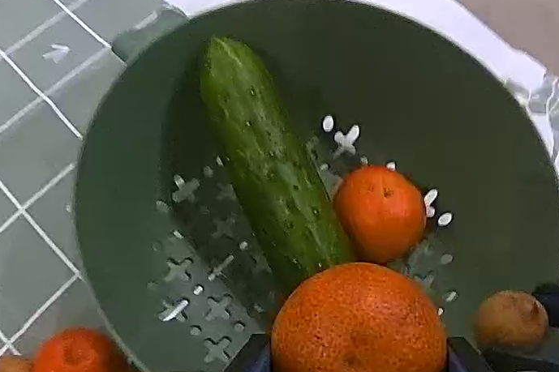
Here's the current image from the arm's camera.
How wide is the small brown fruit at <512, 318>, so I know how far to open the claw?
2.5cm
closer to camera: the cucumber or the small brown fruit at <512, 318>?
the small brown fruit
